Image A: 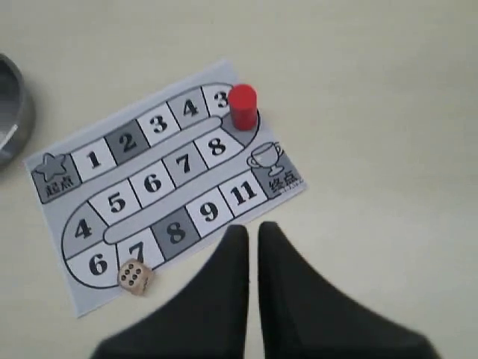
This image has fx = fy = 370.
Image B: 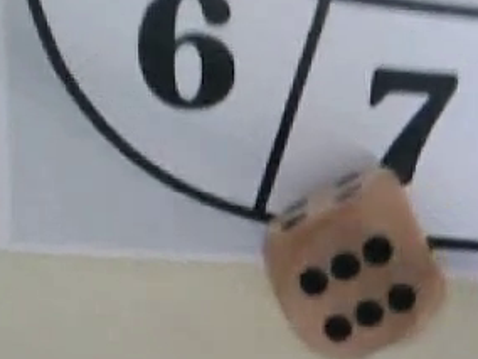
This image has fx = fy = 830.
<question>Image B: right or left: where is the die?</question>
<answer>right</answer>
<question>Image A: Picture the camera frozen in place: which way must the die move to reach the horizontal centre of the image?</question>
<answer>right</answer>
